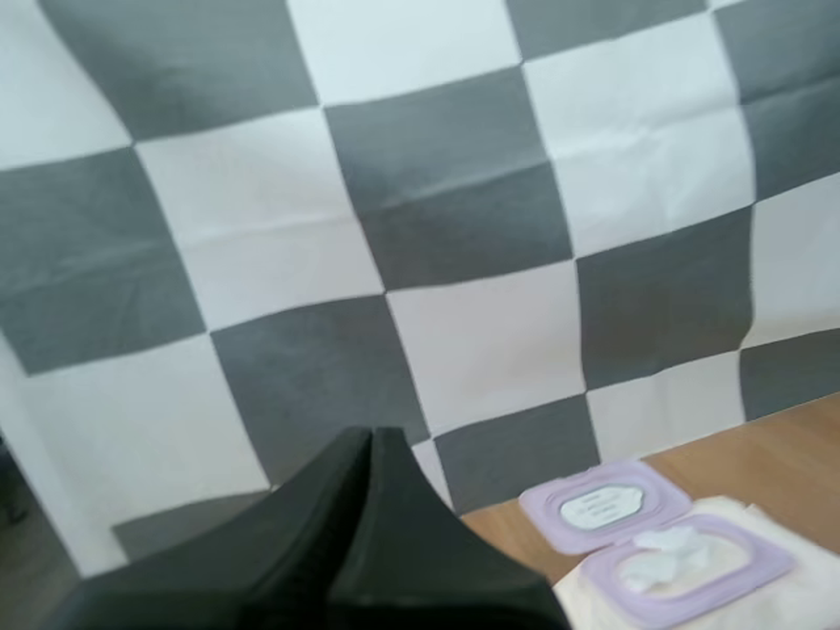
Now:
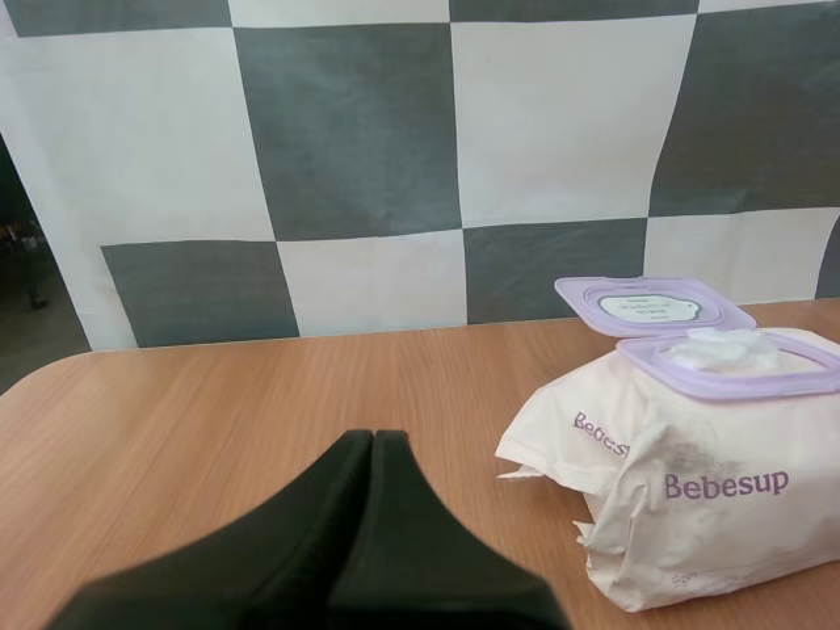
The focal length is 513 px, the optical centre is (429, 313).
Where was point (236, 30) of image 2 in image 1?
[213, 334]
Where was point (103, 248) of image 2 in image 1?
[113, 528]
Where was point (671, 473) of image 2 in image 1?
out of view
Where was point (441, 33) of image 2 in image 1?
[380, 302]
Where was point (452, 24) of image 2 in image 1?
[387, 294]
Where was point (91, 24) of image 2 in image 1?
[88, 352]
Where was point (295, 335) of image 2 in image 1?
hidden
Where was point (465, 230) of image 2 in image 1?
[434, 439]
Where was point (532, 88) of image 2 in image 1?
[462, 323]
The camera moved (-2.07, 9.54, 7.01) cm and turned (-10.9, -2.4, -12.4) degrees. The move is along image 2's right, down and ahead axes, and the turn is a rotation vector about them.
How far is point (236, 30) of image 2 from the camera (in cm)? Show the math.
Same point in image 1: (213, 334)
Lens distortion: small
With the camera's turn undone = (213, 334) rotated by (10.9, 2.4, 12.4) degrees = (245, 192)
Disparity in y = 192 - 30 = 162 px
Pixels from centre = 192 - 313 = -121 px
Depth = (focal length · move down - pixels from centre · move ahead) / disparity = (513 · 9.54 - (-121) · 7.01) / 162 = (4894.02 - (-848.21)) / 162 = 5742.23 / 162 = 35.4 cm
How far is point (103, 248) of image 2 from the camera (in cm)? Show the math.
Same point in image 1: (113, 528)
Lens distortion: small
With the camera's turn undone = (113, 528) rotated by (10.9, 2.4, 12.4) degrees = (130, 354)
Disparity in y = 354 - 248 = 106 px
Pixels from centre = 354 - 313 = 41 px
Depth = (focal length · move down - pixels from centre · move ahead) / disparity = (513 · 9.54 - 41 · 7.01) / 106 = (4894.02 - 287.41) / 106 = 4606.61 / 106 = 43.5 cm
